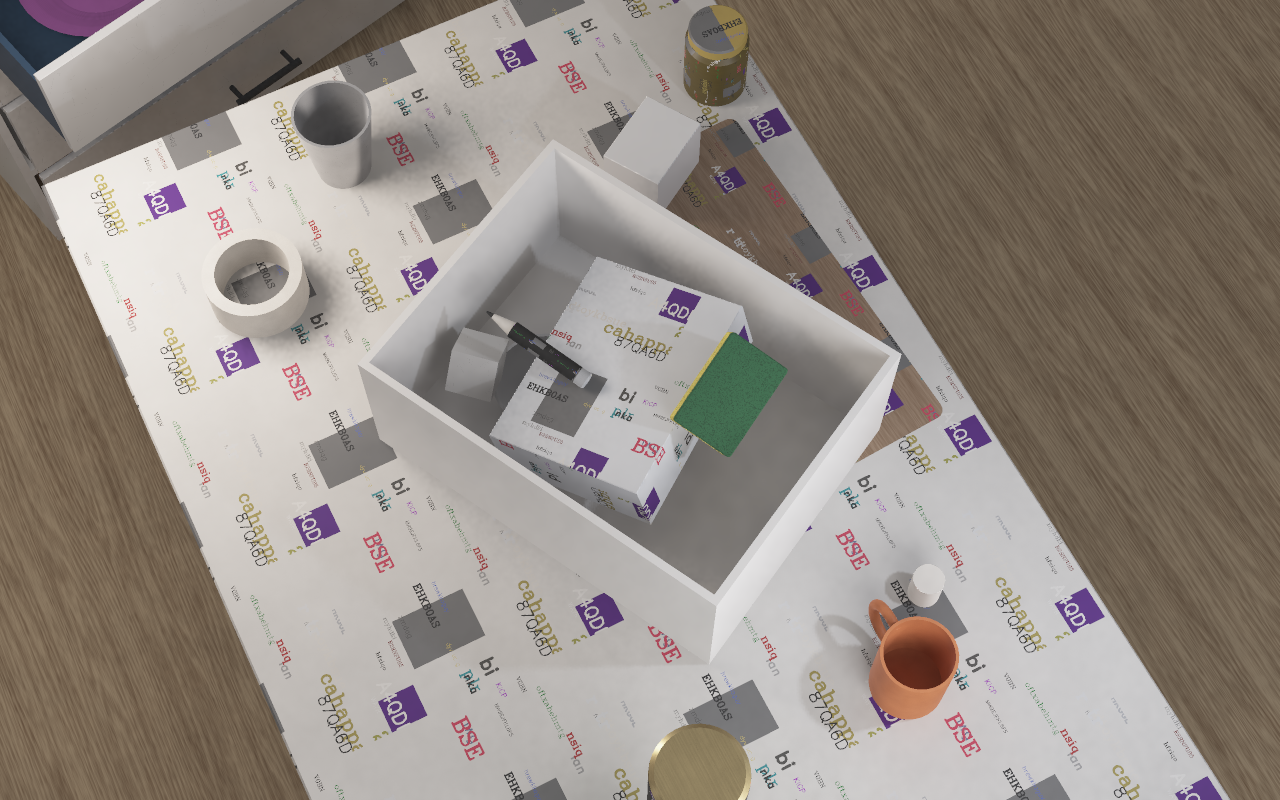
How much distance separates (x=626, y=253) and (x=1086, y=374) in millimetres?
1002

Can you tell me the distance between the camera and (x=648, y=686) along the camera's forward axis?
69.71 inches

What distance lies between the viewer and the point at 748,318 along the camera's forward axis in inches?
72.89

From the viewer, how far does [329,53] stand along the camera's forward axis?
289.2 cm

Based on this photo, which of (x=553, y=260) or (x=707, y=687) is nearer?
(x=707, y=687)

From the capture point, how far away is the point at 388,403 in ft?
5.774

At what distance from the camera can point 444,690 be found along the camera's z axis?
176.8 cm

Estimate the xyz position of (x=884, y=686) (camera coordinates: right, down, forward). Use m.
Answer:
(0.223, 0.261, 1.712)

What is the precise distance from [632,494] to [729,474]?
175mm

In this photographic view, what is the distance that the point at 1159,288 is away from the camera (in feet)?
8.940

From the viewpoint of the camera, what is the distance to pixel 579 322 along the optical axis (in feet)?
5.942

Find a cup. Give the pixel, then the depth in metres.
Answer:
[335, 124], 1.992 metres

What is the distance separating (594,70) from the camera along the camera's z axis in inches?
81.32

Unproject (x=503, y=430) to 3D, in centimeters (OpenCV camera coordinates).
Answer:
(-12.8, 2.9, 176.9)

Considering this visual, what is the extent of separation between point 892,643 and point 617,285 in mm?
431

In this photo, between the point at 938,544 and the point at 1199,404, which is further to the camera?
the point at 1199,404

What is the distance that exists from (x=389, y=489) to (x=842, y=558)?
45.0 centimetres

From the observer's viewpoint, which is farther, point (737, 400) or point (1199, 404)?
point (1199, 404)
